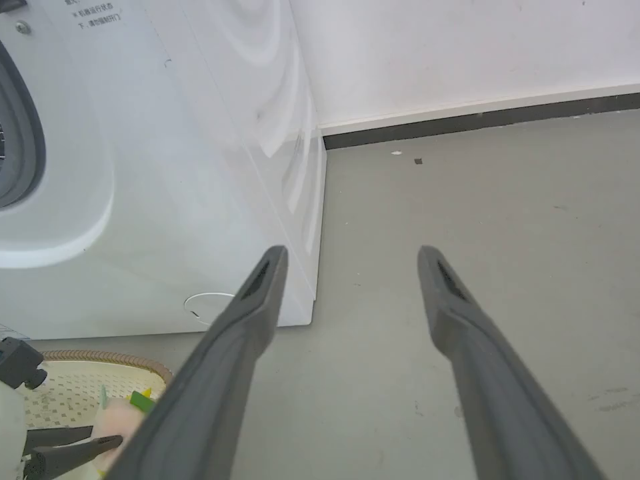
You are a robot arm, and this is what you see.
Find the white front-loading washing machine and give the pixel. column 174, row 201
